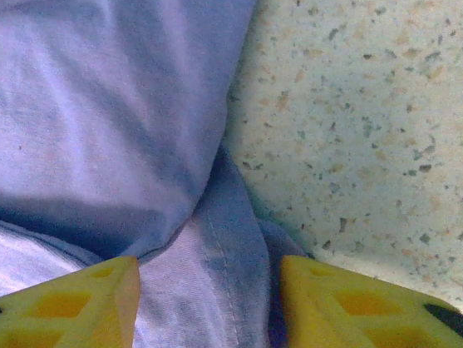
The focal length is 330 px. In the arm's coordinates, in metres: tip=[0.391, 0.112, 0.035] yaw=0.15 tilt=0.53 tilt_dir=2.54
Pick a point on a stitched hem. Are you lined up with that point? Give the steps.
Stitched hem: pixel (224, 240)
Going straight down, the gripper lands at: (222, 257)
Error right in the image ≈ 0.000 m
Error up in the image ≈ 0.005 m
Image right, in the arm's axes = (cos(yaw), sin(yaw)) = (cos(0.15), sin(0.15)) = (0.989, 0.149)
Image up, in the arm's axes = (-sin(yaw), cos(yaw)) = (-0.149, 0.989)
Move = error right × image right + error up × image up = 0.000 × (0.989, 0.149) + 0.005 × (-0.149, 0.989) = (-0.001, 0.005) m
Target = tip + move = (0.391, 0.112) + (-0.001, 0.005) = (0.390, 0.117) m
Length of the move = √((-0.001)² + 0.005²) = 0.005 m
Lined up (within 0.02 m)? 0.005 < 0.02, so yes
